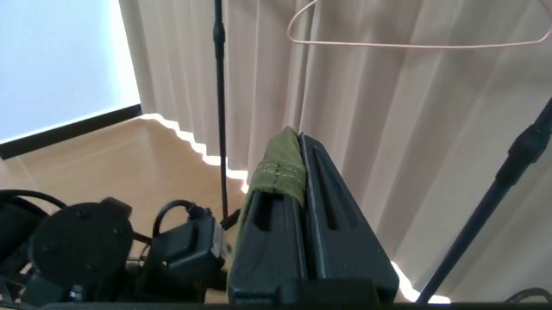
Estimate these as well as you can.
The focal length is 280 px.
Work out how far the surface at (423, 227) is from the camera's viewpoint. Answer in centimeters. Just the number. 92.9
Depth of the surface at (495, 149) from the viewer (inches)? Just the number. 26.9
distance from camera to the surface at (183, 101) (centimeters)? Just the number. 142.2
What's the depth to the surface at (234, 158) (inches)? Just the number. 54.3
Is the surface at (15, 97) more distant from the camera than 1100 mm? yes
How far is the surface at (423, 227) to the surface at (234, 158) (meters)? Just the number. 0.859
